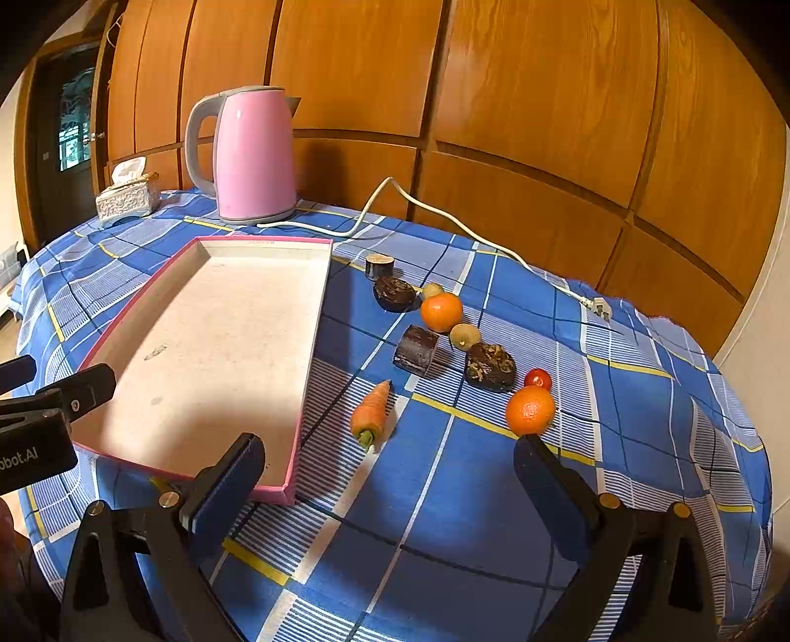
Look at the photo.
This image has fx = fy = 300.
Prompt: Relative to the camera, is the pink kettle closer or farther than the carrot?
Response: farther

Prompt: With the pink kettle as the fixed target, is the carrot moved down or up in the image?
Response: up

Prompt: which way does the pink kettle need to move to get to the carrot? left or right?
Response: right

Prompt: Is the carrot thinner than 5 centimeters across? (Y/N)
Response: Y

